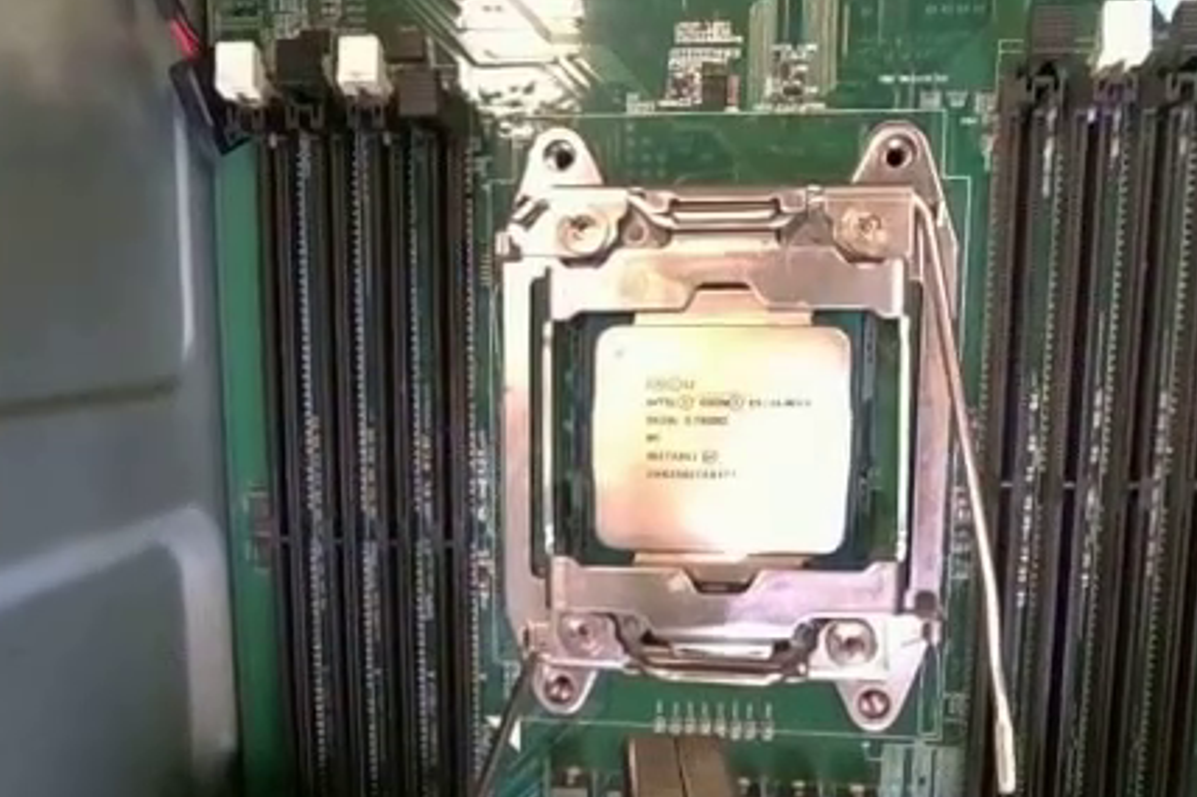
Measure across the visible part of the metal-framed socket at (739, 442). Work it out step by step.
Actual size: about 8.4 cm
Edge pixels: (735, 191), (743, 683)
Apparent size = sqrt((743 - 735)^2 + (683 - 191)^2) = 492 px
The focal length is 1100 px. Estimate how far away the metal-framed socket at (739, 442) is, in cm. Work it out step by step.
Distance from the camera = focal length * actual size / apparent size = 1100 * 8.4 / 492 = 18.8 cm
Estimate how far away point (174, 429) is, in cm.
19.2
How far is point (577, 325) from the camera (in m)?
0.188
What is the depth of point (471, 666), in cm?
20.5
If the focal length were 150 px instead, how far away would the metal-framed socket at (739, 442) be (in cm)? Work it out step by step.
Distance from the camera = focal length * actual size / apparent size = 150 * 8.4 / 492 = 2.6 cm
